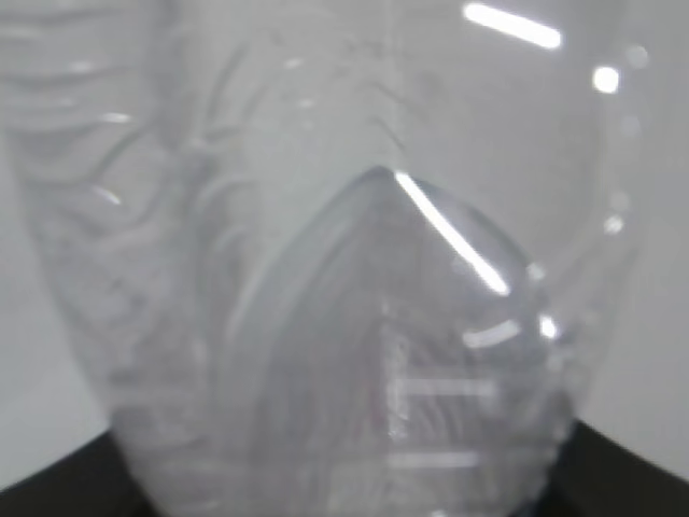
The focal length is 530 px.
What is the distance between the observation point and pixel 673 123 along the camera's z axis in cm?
33.3

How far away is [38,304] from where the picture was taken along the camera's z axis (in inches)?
10.81

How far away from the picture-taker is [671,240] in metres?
0.32

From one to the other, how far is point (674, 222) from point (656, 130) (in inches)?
2.35

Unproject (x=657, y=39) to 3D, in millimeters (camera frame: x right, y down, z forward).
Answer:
(203, -130, 348)

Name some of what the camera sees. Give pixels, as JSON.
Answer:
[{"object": "bottle", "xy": [322, 270]}]

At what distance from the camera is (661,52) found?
1.132 feet

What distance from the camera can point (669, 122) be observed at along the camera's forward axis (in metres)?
0.33

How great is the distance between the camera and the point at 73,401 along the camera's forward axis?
11.96 inches

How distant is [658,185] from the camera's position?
1.071 feet

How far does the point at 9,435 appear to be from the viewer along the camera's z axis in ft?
0.86

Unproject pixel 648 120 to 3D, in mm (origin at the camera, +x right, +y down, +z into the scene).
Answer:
(191, -75, 338)
